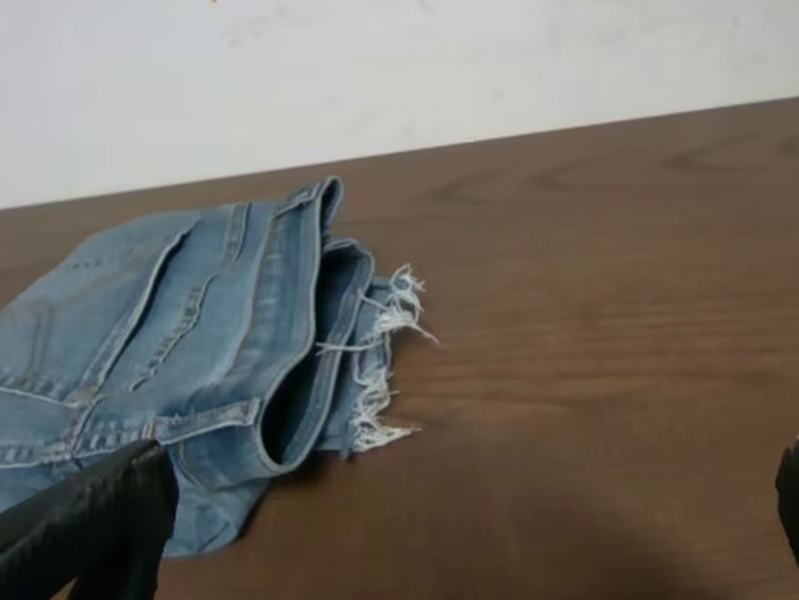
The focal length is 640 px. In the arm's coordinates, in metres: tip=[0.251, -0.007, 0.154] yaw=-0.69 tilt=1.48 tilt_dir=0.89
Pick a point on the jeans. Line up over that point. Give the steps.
Jeans: pixel (158, 364)
Spot straight below the gripper: below the picture
Error right in the picture ≈ -0.170 m
Error up in the picture ≈ 0.172 m
Picture right, in the arm's axes = (cos(yaw), sin(yaw)) = (cos(-0.69), sin(-0.69)) = (0.771, -0.637)
Picture up, in the arm's axes = (-sin(yaw), cos(yaw)) = (0.637, 0.771)
Move = error right · picture right + error up · picture up = -0.170 · (0.771, -0.637) + 0.172 · (0.637, 0.771) = (-0.022, 0.241) m
New position = tip + move = (0.251, -0.007) + (-0.022, 0.241) = (0.229, 0.234) m
Distance to move = √((-0.022)² + 0.241²) = 0.242 m
Lined up already (within 0.02 m)? 0.242 ≥ 0.02, so no
